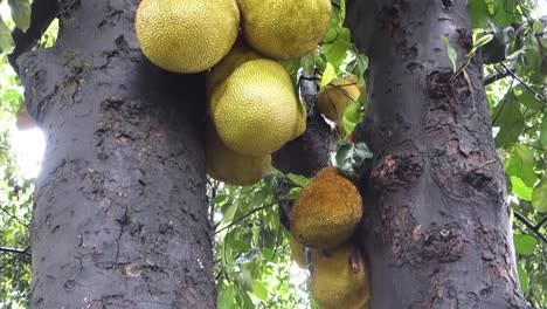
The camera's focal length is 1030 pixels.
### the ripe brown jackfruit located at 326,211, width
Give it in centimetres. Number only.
21

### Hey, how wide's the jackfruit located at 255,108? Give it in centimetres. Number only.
25

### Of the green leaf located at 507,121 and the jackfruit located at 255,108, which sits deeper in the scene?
green leaf

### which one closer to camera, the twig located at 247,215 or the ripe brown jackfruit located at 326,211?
ripe brown jackfruit

